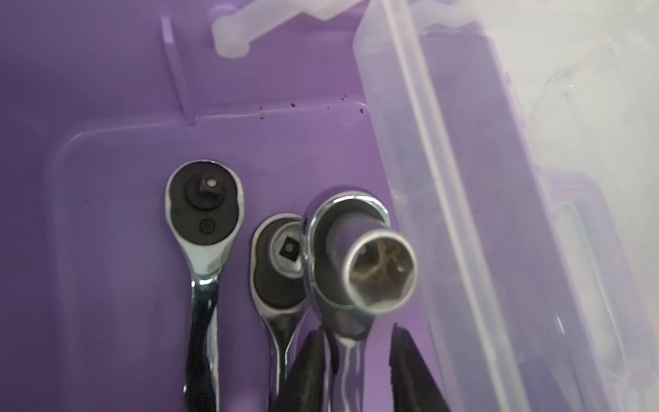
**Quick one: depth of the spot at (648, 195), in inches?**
~8.7 in

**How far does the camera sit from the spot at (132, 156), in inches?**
~5.1 in

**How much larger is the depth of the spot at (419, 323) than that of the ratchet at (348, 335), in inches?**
~2.3 in

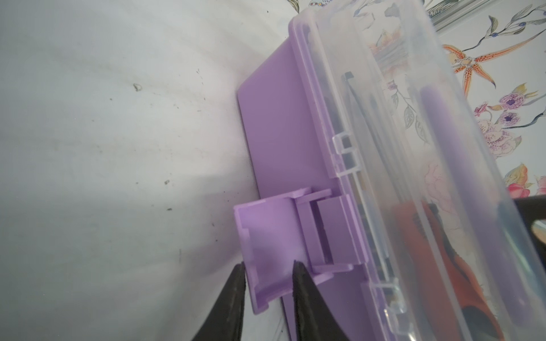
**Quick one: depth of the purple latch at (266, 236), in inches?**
~4.0 in

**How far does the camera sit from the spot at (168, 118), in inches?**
~4.5 in

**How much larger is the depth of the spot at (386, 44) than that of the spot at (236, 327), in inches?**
~1.1 in

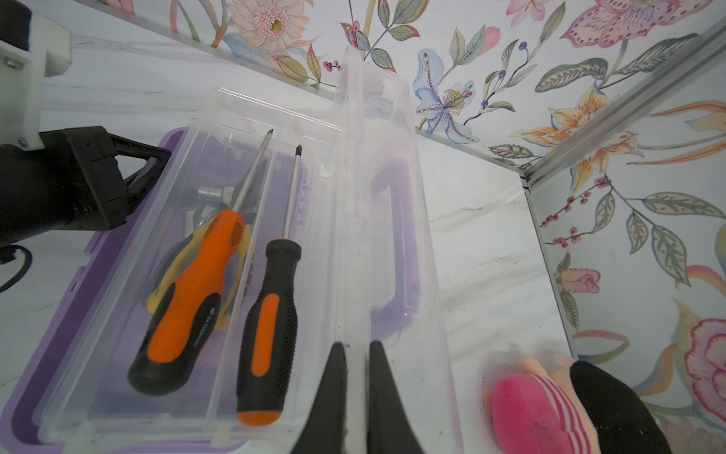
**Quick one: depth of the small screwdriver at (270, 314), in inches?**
~5.9 in

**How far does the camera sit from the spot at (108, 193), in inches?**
~7.1 in

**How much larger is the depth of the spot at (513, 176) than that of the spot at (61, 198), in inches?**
~15.9 in

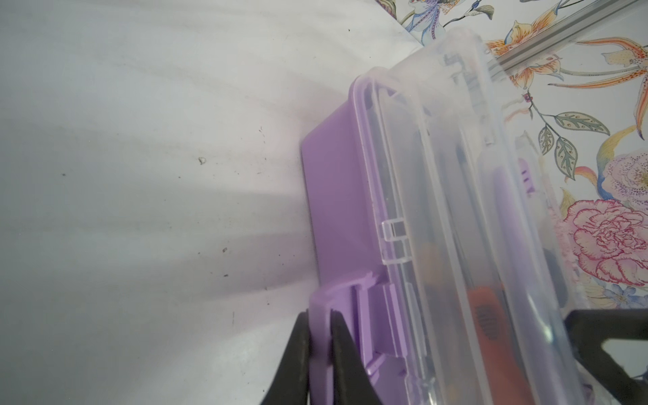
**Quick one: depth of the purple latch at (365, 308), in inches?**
~4.5 in

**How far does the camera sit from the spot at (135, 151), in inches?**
~4.6 in

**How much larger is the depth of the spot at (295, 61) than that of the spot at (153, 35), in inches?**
~2.9 in

